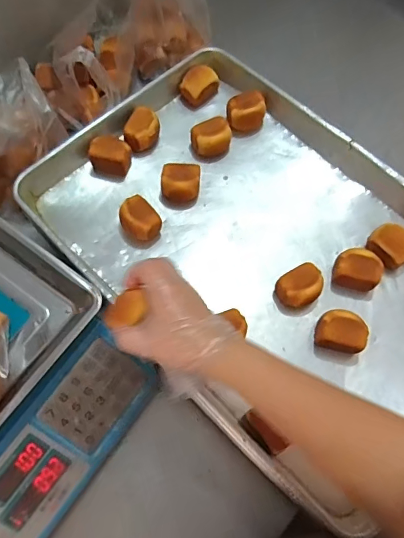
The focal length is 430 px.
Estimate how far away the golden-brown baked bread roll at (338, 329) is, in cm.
54.3
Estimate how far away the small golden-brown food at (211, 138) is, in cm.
65.5
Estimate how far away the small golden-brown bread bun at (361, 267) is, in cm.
57.8
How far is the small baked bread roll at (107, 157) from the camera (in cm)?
63.0
